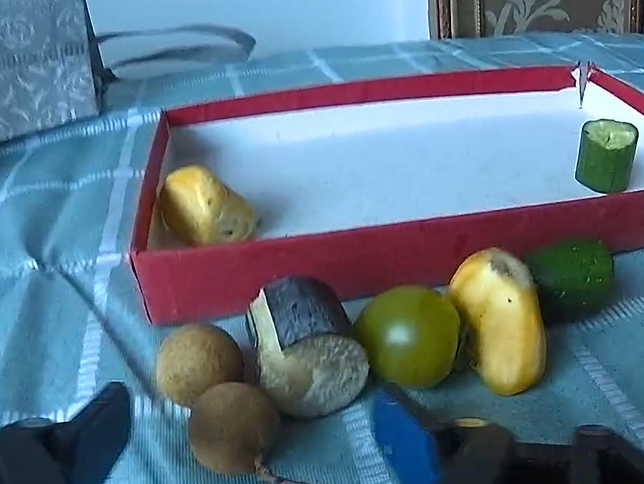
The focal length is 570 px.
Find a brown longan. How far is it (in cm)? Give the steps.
Pixel: (233, 427)
Edges: (234, 381), (234, 475)
Size in the image = 475 - 381 = 94 px
Real size ≈ 2.7 cm
Depth = focal length × real size / size in the image = 570 × 2.7 / 94 = 16.4 cm
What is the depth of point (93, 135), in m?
0.438
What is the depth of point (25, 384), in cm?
20.2
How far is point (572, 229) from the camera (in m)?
0.211
